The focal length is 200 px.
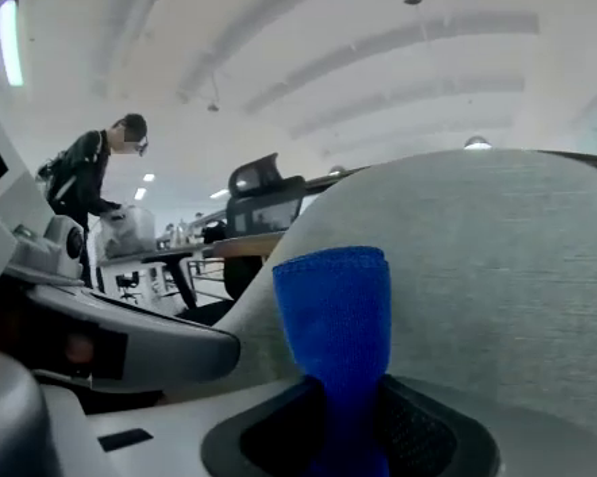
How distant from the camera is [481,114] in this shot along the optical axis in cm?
305.1

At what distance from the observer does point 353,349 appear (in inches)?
3.09

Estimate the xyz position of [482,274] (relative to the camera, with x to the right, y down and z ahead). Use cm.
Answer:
(10.4, 1.7, 8.5)

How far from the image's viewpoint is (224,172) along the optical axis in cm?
574.6

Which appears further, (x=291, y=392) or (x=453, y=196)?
(x=453, y=196)

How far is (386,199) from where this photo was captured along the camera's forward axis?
0.137 metres

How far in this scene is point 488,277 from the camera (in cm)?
8.3

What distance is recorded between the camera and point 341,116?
440.7cm

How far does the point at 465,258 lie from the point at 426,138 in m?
5.900

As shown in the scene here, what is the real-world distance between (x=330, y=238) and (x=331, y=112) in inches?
200.16

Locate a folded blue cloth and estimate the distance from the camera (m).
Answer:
(336, 364), 0.079 m

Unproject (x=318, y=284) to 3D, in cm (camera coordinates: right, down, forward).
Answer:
(0.9, 2.1, 9.1)

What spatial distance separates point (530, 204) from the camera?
7.2 centimetres

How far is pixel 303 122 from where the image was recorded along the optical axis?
4.679 meters

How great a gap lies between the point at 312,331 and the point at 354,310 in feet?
0.073

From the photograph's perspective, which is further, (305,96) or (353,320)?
(305,96)

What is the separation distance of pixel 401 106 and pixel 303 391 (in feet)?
16.790

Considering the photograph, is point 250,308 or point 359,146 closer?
point 250,308
